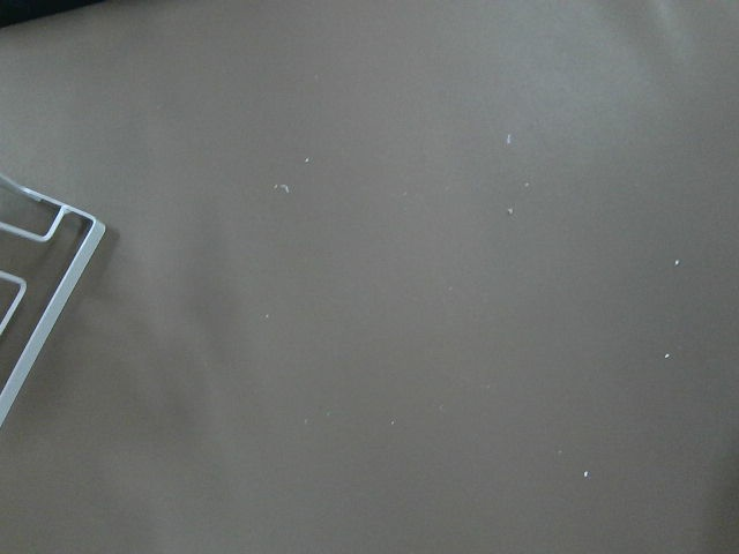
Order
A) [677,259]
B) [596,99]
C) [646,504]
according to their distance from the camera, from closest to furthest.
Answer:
[646,504]
[677,259]
[596,99]

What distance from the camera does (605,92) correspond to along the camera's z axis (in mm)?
396

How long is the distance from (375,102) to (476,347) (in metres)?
0.192

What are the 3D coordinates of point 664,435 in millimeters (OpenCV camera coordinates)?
(187, 99, 340)

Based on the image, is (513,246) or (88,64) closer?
(513,246)

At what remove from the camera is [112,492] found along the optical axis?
334mm

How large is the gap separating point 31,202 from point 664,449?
1.498 ft

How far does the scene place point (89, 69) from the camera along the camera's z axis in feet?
1.324

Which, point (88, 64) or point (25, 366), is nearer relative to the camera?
point (25, 366)

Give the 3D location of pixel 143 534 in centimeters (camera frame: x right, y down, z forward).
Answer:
(-13.8, 15.6, 32.8)

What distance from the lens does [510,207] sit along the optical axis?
14.81 inches

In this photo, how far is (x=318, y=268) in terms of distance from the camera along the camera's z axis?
14.43 inches

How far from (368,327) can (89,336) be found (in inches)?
7.31

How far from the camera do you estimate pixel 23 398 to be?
347mm

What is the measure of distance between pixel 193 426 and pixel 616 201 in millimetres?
323

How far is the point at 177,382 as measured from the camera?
0.349 m

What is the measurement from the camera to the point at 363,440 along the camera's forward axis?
34.0cm

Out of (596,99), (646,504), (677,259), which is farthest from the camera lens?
(596,99)

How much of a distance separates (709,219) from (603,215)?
0.243 feet

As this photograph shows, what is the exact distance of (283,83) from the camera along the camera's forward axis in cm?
40.0

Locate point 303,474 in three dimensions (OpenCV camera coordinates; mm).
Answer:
(-42, 122, 335)

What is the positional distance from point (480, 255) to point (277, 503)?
20.7 centimetres

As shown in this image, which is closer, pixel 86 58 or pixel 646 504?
pixel 646 504
